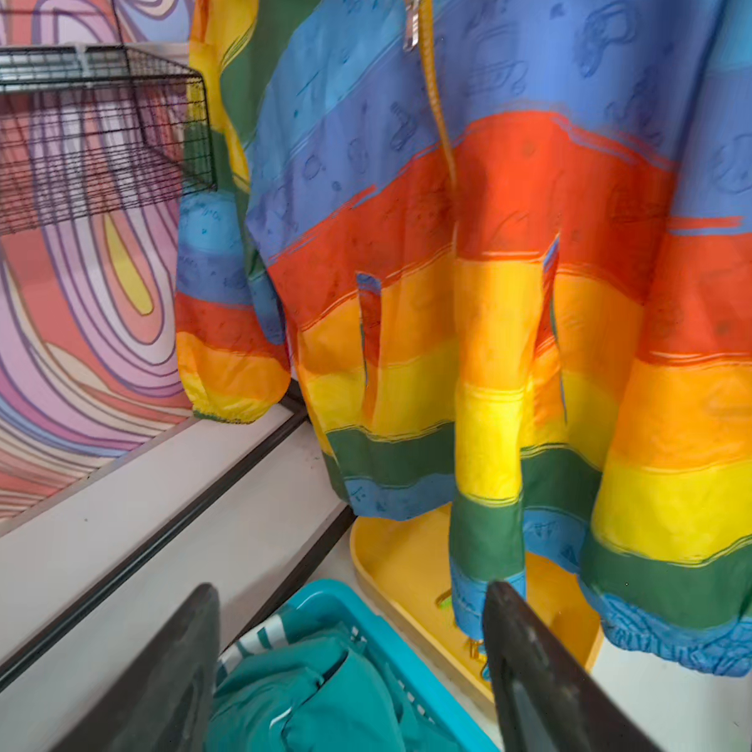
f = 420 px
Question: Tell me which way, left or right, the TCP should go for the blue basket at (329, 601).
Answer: left

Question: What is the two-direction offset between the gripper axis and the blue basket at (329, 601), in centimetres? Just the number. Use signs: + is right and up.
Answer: [-1.9, -25.3]

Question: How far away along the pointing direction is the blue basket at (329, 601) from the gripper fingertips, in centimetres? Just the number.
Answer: 18.5

